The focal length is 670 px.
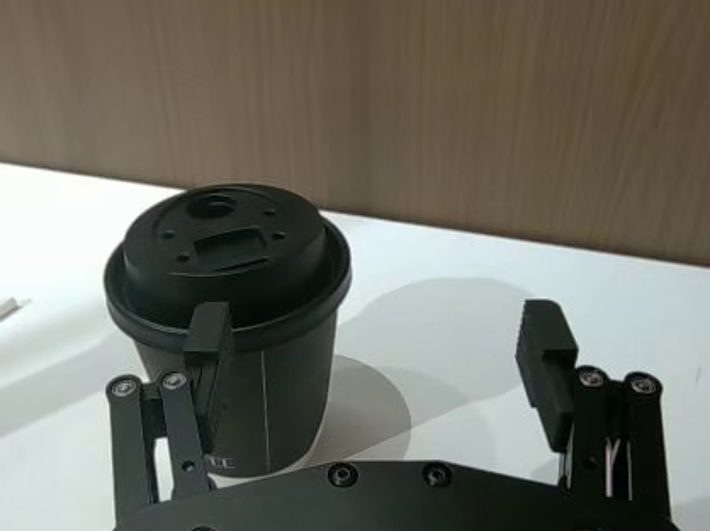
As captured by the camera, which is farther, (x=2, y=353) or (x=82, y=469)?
(x=2, y=353)

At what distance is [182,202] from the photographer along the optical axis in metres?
0.26

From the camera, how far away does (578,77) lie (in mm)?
368

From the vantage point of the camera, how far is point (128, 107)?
470mm

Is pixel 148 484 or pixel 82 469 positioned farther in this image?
pixel 82 469

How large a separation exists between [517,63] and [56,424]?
0.996 feet

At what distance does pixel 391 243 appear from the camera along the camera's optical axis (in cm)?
42.7

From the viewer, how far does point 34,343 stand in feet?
1.16

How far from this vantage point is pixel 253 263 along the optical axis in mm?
221

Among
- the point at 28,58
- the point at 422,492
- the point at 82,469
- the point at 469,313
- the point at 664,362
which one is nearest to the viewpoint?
the point at 422,492

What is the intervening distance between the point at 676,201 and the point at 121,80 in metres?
0.37

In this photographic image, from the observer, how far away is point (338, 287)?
238 millimetres

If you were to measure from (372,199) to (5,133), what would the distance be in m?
0.31

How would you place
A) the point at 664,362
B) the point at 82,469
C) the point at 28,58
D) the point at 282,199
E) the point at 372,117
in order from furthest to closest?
the point at 28,58 → the point at 372,117 → the point at 664,362 → the point at 82,469 → the point at 282,199

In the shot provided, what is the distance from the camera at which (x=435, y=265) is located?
406mm

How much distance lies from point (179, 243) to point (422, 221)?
23.8 centimetres

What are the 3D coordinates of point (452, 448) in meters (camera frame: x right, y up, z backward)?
(0.042, -0.079, -0.291)

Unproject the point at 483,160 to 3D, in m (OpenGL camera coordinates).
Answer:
(0.078, 0.064, -0.409)

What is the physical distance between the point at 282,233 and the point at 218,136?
9.67 inches

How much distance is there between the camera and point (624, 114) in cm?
37.0

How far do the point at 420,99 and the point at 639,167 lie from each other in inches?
5.17

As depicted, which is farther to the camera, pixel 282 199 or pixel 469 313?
pixel 469 313

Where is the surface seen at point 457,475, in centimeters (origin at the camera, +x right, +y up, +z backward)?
(1.8, -3.8, -12.1)
